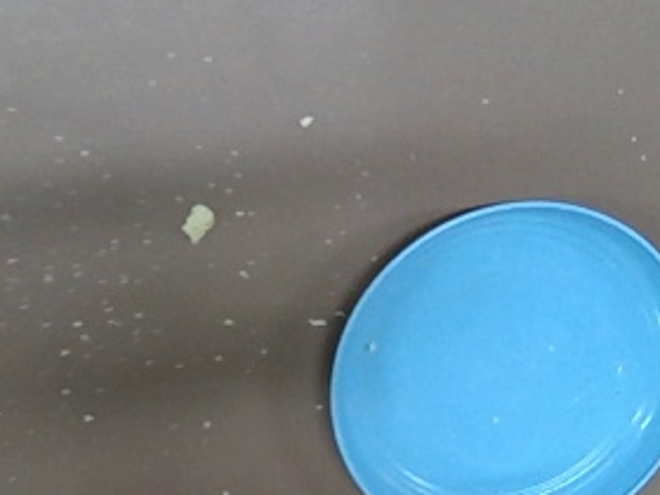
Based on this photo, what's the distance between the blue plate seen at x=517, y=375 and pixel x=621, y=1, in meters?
It comes to 0.202 m.
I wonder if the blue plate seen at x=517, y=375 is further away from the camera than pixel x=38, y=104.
Yes
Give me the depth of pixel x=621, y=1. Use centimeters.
Its depth is about 48.2 cm.
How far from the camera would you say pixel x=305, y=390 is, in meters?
The depth is 0.503 m.
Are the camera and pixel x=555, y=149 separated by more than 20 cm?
Yes
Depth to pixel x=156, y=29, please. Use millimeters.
Somewhere near 445 mm.
